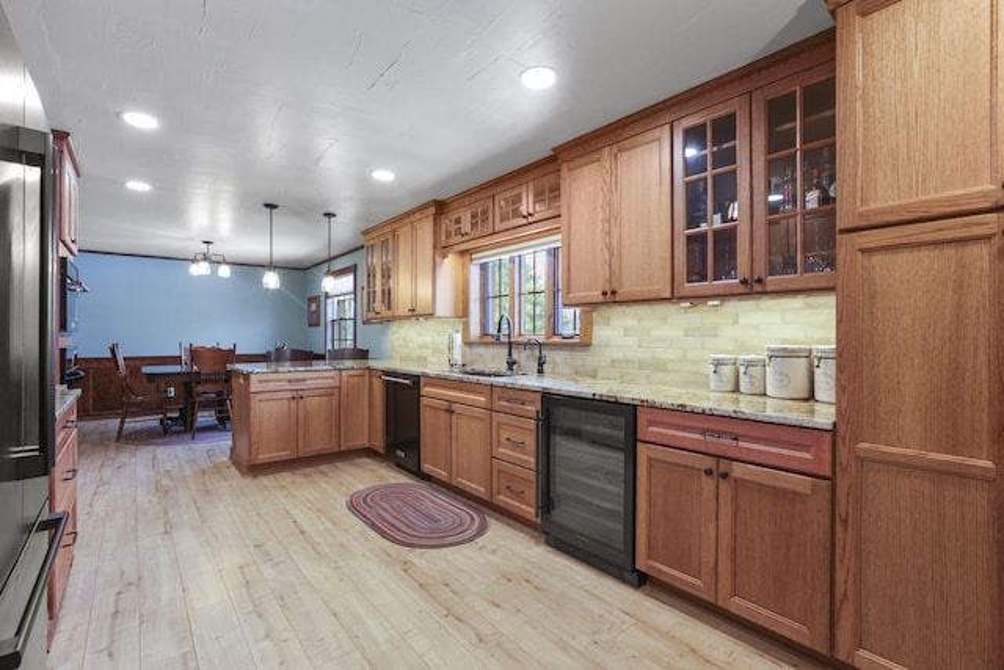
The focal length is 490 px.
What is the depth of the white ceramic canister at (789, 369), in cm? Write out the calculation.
Opposite edges: (789, 345), (789, 400)
Physical size ≈ 24.1 cm
Size in the image = 400 − 345 = 55 px
Distance from the camera = focal length × physical size ÷ size in the image = 490 × 24.1 ÷ 55 = 214.7 cm
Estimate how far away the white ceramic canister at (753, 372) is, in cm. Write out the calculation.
Opposite edges: (752, 354), (752, 395)
Physical size ≈ 19.1 cm
Size in the image = 395 − 354 = 41 px
Distance from the camera = focal length × physical size ÷ size in the image = 490 × 19.1 ÷ 41 = 228.3 cm
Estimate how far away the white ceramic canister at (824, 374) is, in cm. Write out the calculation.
Opposite edges: (824, 345), (824, 403)
Physical size ≈ 24.2 cm
Size in the image = 403 − 345 = 58 px
Distance from the camera = focal length × physical size ÷ size in the image = 490 × 24.2 ÷ 58 = 204.4 cm
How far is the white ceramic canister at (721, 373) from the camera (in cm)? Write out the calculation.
Opposite edges: (723, 354), (723, 392)
Physical size ≈ 19.2 cm
Size in the image = 392 − 354 = 38 px
Distance from the camera = focal length × physical size ÷ size in the image = 490 × 19.2 ÷ 38 = 247.6 cm
